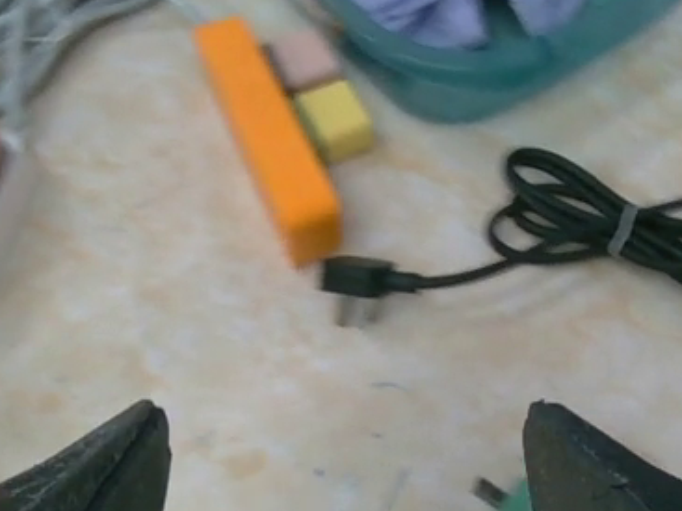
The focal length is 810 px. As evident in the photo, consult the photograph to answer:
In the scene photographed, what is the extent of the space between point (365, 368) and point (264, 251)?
9.3 cm

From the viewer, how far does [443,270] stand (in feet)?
1.496

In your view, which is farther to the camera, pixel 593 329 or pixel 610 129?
pixel 610 129

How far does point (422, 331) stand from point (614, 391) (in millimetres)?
106

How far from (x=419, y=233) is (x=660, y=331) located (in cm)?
14.5

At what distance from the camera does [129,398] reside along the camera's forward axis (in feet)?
1.401

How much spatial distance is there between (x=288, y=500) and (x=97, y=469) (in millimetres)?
303

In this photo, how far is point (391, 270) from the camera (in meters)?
0.424

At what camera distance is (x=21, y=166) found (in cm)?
47.7

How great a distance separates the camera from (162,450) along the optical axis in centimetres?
14.3

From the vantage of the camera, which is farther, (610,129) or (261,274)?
(610,129)

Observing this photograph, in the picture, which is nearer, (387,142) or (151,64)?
(387,142)

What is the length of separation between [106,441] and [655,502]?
7.6cm

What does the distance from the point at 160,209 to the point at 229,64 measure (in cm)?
9.4

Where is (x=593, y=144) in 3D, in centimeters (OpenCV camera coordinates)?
(15.6, -6.8, 49.4)

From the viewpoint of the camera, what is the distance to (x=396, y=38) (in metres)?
0.433

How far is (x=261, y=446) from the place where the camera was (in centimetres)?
41.0

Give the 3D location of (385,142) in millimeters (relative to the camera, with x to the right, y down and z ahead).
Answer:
(28, -69, 503)

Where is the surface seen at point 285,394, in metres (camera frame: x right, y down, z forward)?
(-0.029, 0.074, 0.423)

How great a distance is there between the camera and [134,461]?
0.123m

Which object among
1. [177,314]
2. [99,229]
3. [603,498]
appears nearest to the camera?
[603,498]

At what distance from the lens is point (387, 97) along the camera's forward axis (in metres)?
0.520

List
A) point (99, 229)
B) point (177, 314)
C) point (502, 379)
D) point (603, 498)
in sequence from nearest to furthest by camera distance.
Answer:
1. point (603, 498)
2. point (502, 379)
3. point (177, 314)
4. point (99, 229)
